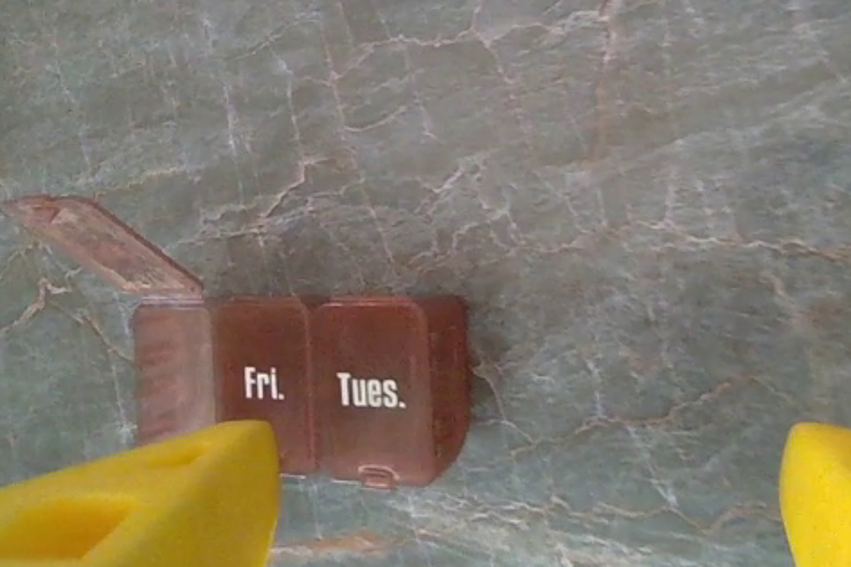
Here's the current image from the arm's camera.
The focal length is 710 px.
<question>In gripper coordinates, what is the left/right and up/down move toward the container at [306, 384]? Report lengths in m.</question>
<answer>Left by 0.049 m and down by 0.032 m.</answer>
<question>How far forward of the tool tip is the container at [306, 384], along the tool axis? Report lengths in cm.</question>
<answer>5.1 cm.</answer>
